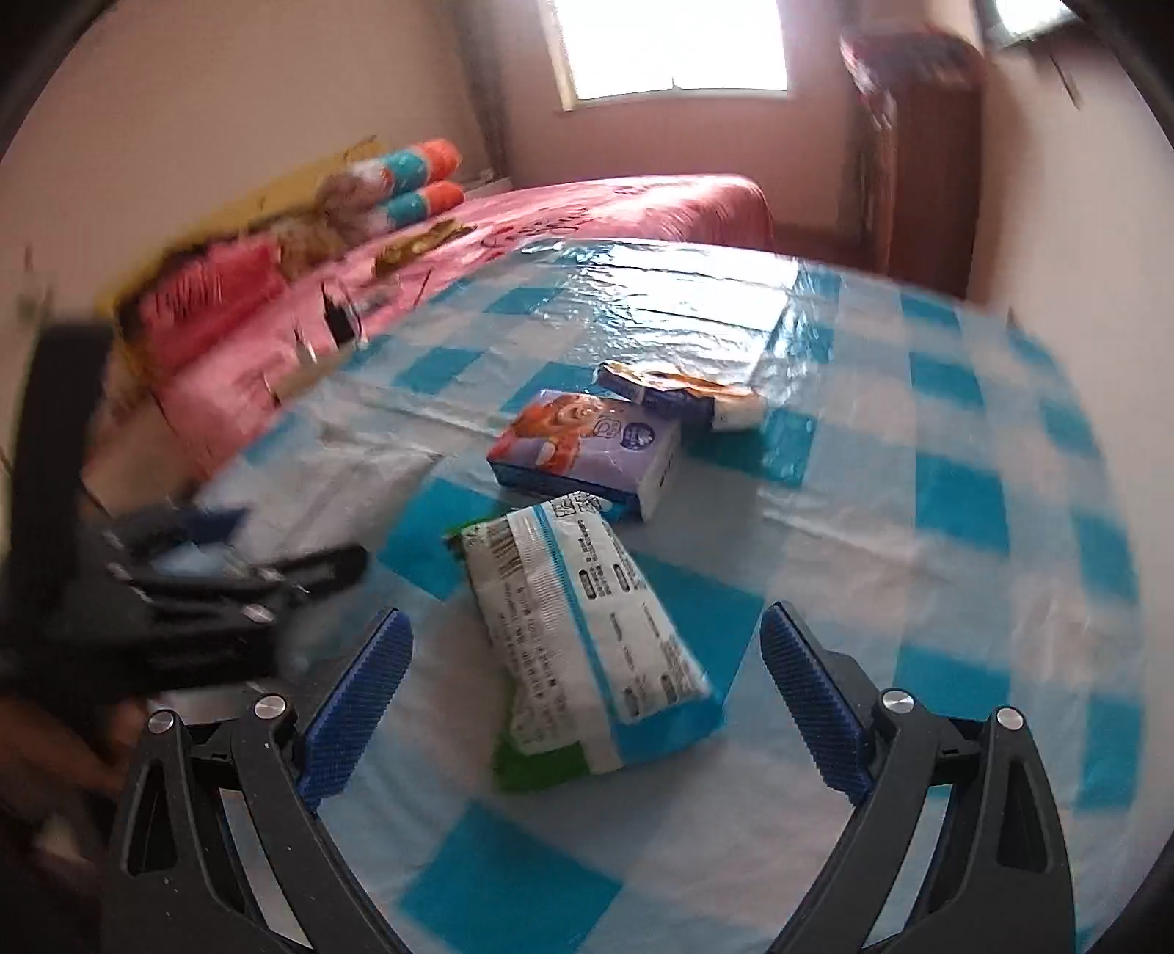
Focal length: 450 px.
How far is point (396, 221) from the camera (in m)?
1.696
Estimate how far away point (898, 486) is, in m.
0.180
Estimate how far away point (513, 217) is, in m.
1.206
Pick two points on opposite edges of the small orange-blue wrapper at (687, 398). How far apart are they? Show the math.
Real size: about 8.6 cm
Endpoints: (595, 370), (763, 421)
Size in the image = sqrt((763 - 595)^2 + (421 - 370)^2) = 176 px
